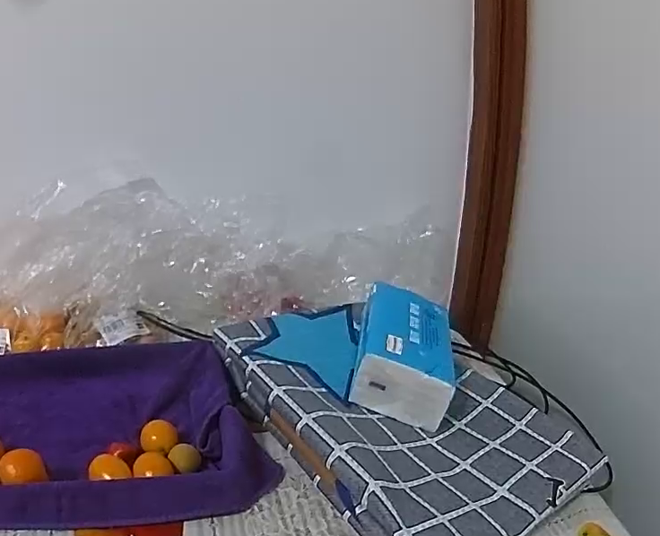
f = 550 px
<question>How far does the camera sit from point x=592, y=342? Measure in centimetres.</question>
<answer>About 61.5 centimetres</answer>
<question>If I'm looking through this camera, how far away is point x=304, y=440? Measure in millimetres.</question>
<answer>About 419 millimetres</answer>
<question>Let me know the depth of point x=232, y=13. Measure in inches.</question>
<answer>About 24.7 inches</answer>
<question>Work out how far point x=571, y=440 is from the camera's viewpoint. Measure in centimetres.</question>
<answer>About 45.5 centimetres</answer>
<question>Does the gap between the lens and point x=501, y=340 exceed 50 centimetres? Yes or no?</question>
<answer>Yes</answer>
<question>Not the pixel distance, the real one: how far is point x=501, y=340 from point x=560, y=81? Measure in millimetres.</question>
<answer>About 379 millimetres</answer>
